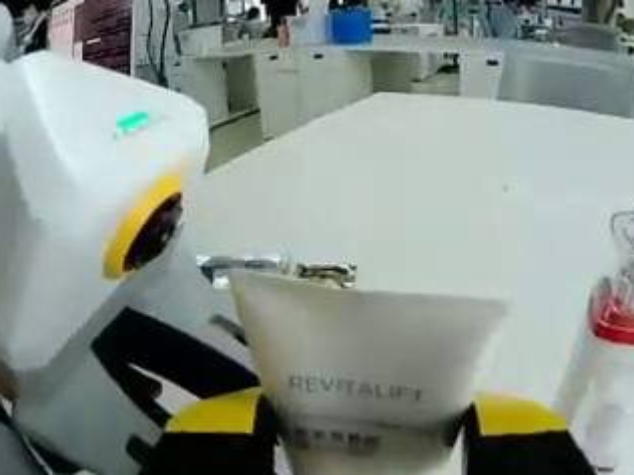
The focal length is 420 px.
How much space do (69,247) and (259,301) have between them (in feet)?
0.133

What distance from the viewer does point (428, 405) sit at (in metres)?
0.091

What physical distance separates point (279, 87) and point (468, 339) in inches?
122.17

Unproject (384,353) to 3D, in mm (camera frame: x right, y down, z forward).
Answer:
(14, 25, 87)

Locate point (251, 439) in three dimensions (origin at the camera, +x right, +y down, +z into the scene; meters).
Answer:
(-0.016, 0.045, 0.086)

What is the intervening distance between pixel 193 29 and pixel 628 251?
401.4 centimetres

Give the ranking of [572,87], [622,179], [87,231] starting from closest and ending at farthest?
[87,231] < [622,179] < [572,87]

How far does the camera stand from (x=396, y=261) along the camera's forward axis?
0.433 metres

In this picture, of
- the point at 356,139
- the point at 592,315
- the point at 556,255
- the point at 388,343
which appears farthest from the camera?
the point at 356,139

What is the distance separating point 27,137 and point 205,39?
3.947 metres

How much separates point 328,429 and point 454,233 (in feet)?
1.329

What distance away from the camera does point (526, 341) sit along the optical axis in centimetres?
30.7

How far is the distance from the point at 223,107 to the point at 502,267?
148.91 inches

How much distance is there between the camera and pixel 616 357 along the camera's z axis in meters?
0.146

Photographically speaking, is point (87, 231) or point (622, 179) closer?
point (87, 231)

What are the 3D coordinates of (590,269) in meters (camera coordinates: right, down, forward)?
(0.279, 0.038, 0.368)

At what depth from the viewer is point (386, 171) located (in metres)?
0.650

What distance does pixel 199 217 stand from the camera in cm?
57.9

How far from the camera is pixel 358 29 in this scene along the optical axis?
2725 millimetres

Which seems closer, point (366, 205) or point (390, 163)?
point (366, 205)

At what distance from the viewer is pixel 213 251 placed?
1.620 ft

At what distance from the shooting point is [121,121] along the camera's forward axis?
2.90 inches

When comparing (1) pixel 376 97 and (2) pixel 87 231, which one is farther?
(1) pixel 376 97
